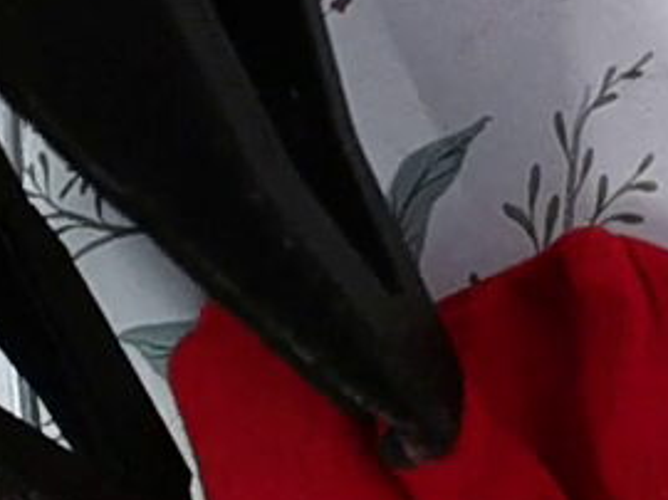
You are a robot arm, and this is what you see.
Along the camera's viewing axis, point column 293, row 261 is 72 millimeters out.
Along the camera's viewing axis, point column 75, row 295 is 119 millimeters out.
Along the camera's viewing axis, point column 666, row 402 is 102 millimeters out.
Along the camera's viewing axis, point column 298, row 139 is 97 millimeters out.
Along the camera's viewing axis, point column 345, row 18 is 145 millimeters out.
